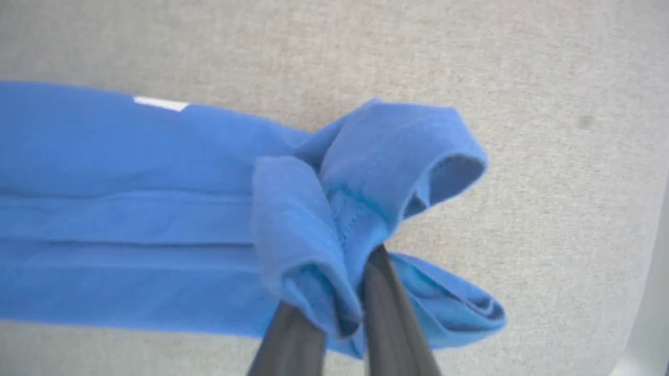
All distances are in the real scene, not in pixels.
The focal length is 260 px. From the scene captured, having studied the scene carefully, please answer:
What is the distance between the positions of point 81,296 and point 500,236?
24.7cm

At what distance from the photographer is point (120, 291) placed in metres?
0.136

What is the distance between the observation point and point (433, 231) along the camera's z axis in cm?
15.5

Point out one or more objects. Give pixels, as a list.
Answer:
- garment [334,209]

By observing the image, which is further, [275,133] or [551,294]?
[551,294]

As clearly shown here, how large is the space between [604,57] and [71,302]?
0.362 meters

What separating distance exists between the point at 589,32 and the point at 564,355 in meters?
0.219

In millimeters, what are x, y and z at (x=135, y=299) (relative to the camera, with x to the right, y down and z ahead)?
(-109, 62, 137)

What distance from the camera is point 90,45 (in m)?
0.131

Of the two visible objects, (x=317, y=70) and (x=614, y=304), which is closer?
(x=317, y=70)

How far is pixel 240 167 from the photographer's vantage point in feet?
0.422

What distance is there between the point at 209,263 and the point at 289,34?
0.424 feet

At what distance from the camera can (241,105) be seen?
0.138 metres

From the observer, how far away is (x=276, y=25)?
138 mm

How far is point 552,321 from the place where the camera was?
0.167 metres

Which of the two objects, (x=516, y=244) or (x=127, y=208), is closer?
(x=127, y=208)

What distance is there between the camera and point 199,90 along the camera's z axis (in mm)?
136

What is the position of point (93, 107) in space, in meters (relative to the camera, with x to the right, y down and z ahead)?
(-0.116, -0.038, 0.120)
